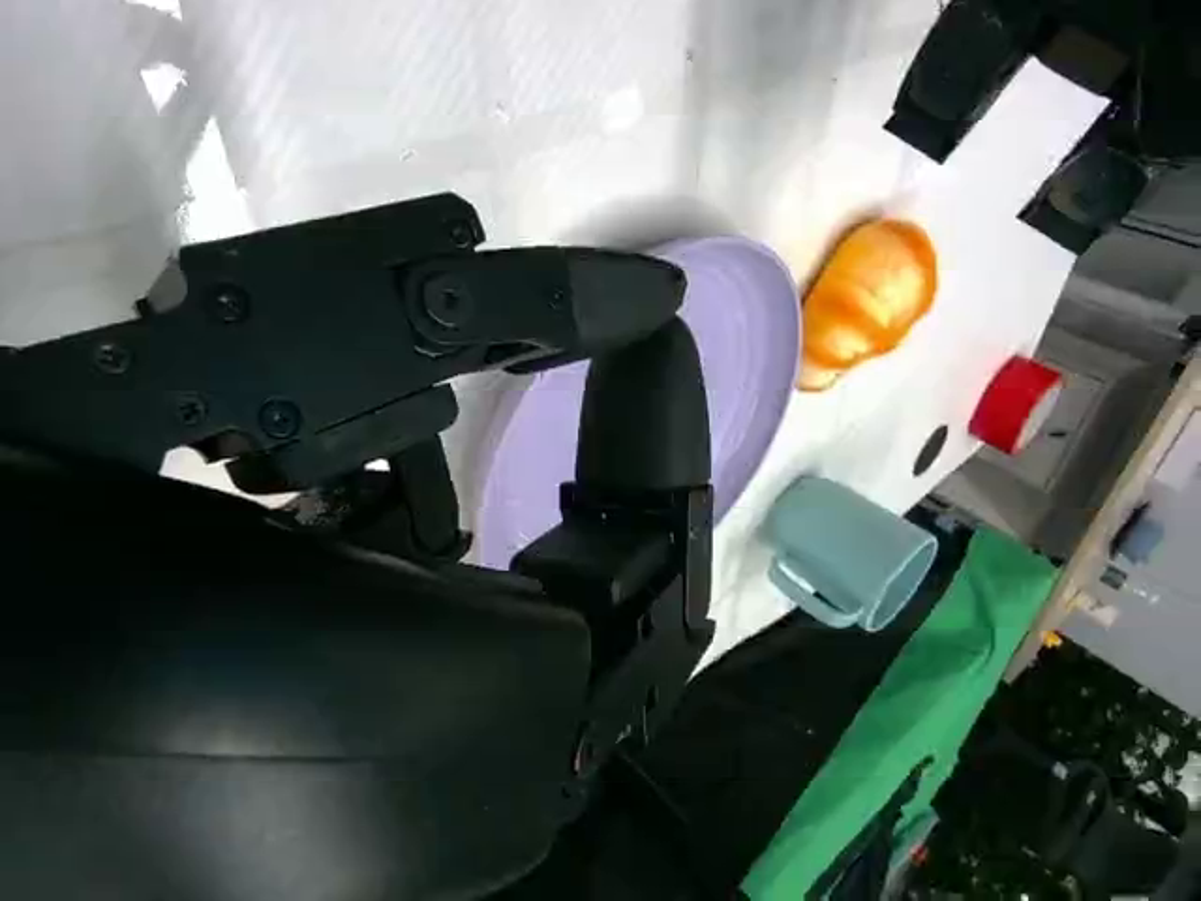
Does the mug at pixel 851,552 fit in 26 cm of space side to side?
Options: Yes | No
Yes
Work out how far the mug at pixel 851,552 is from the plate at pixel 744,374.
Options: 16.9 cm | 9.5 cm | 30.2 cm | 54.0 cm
16.9 cm
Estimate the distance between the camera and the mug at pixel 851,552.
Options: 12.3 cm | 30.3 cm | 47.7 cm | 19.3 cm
47.7 cm
